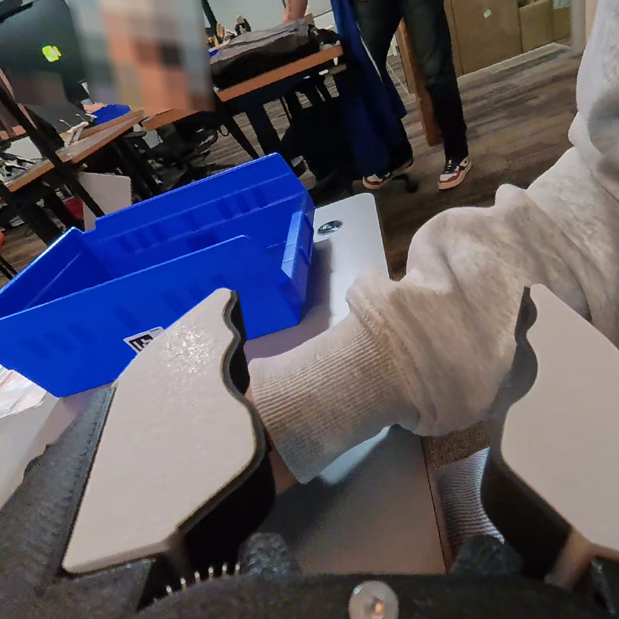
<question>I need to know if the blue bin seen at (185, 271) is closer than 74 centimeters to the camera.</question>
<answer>Yes</answer>
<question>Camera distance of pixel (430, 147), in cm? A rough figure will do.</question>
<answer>270 centimeters</answer>
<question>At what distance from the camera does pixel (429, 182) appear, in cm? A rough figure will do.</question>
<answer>228 centimeters</answer>
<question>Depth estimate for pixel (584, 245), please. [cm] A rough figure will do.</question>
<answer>19 centimeters</answer>
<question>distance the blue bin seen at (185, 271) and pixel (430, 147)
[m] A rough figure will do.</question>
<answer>2.72 meters</answer>
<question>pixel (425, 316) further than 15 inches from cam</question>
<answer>No</answer>
